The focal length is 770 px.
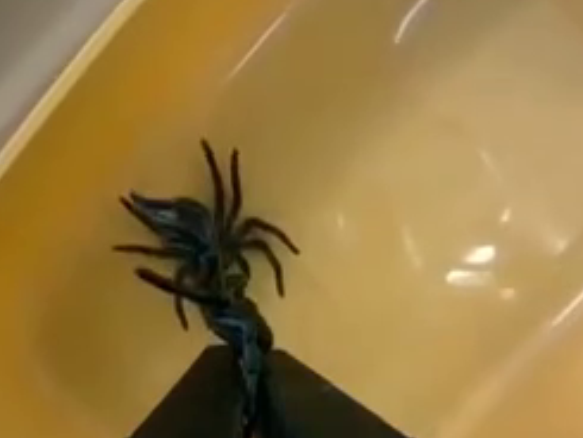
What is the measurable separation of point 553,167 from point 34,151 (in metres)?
0.094

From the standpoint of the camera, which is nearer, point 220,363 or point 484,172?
point 220,363

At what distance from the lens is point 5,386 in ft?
0.442

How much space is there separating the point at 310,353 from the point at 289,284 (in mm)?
14

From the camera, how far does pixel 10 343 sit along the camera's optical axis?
0.140m

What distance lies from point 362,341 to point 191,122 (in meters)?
0.053

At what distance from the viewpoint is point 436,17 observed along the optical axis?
0.147 m

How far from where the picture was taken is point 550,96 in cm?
14.9

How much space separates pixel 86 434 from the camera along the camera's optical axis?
14.3 centimetres

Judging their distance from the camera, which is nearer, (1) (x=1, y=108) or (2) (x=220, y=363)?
(2) (x=220, y=363)

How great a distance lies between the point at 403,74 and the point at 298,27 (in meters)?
0.021

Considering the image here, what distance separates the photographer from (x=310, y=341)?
150mm

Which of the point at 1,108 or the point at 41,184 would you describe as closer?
the point at 41,184

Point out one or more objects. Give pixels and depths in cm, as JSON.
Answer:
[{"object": "black spider", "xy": [208, 253], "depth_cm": 14.4}, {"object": "glossy orange bin", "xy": [553, 124], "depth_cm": 15.0}]

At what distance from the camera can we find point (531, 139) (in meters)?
0.150

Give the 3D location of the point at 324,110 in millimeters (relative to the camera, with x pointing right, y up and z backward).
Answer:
(6, 20, -147)

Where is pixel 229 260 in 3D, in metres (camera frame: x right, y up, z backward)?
(-0.012, -0.008, -0.146)

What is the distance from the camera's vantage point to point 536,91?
0.149m
